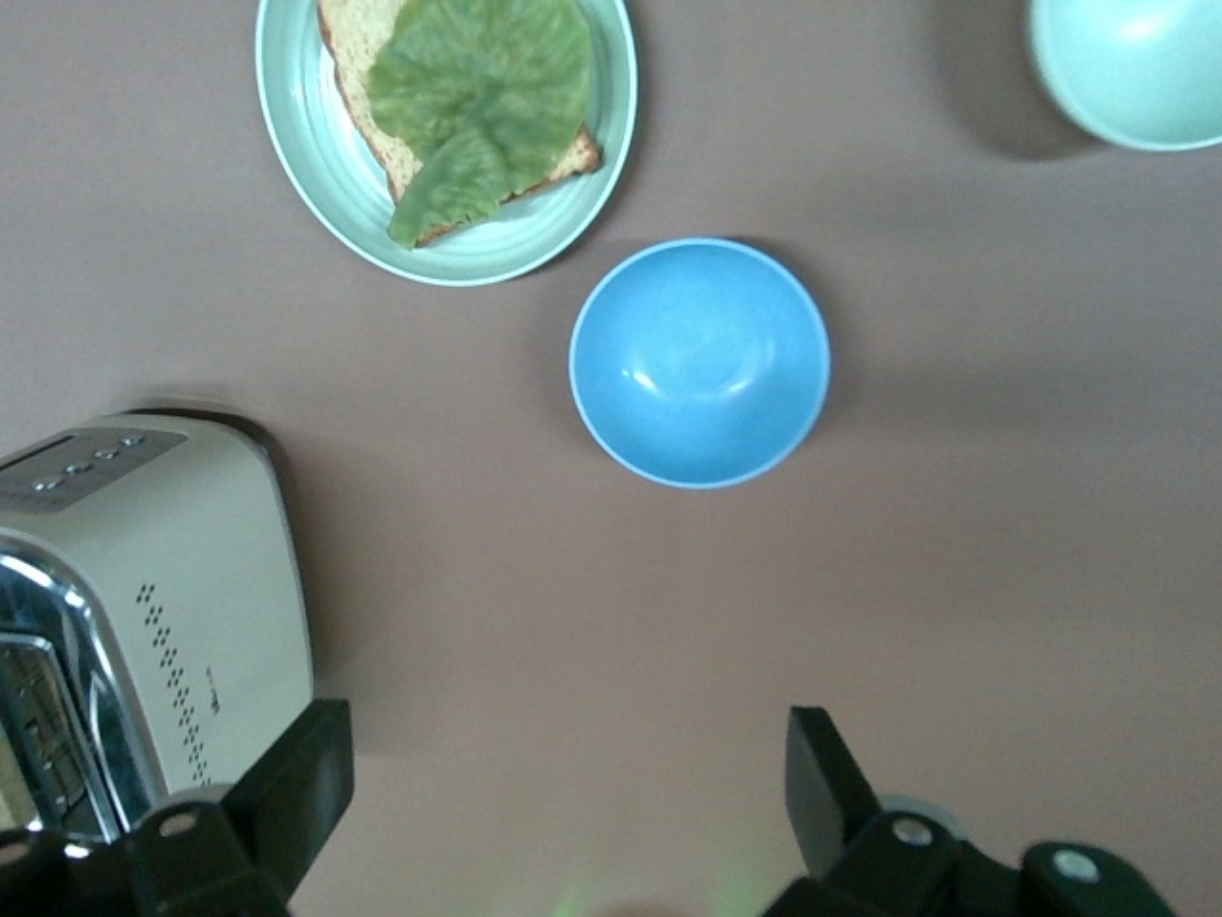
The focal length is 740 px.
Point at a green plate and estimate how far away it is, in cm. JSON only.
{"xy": [337, 176], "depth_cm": 41.1}
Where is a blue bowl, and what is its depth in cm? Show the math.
Pixel: (697, 354)
Endpoints: (569, 363), (829, 363)
Span in pixels = 829 - 569 = 260 px
Real span: about 13.7 cm
Distance from the camera = focal length * real span / span in pixels = 740 * 13.7 / 260 = 39.0 cm
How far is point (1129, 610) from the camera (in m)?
0.47
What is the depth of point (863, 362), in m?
0.43
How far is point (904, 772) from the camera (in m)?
0.54
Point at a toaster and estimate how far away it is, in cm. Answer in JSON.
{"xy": [155, 639], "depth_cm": 37.9}
